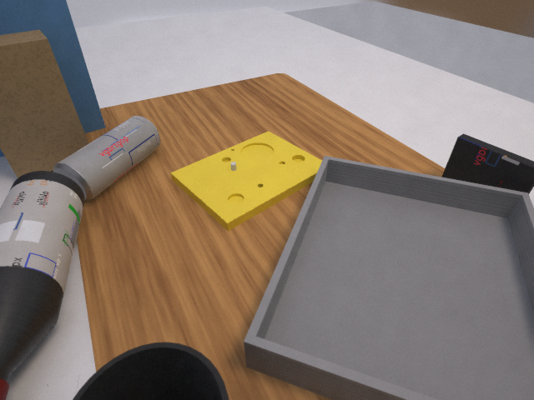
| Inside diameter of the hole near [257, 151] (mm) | 45 |
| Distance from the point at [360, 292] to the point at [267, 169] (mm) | 198 |
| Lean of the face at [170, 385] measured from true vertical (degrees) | 0 |
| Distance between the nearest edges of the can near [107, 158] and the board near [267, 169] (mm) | 50 |
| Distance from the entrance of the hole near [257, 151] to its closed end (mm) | 3 |
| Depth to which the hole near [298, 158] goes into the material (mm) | 7 |
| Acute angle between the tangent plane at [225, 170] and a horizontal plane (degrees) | 0 |
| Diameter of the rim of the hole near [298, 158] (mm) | 17 |
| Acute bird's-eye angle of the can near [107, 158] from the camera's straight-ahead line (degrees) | 23 |
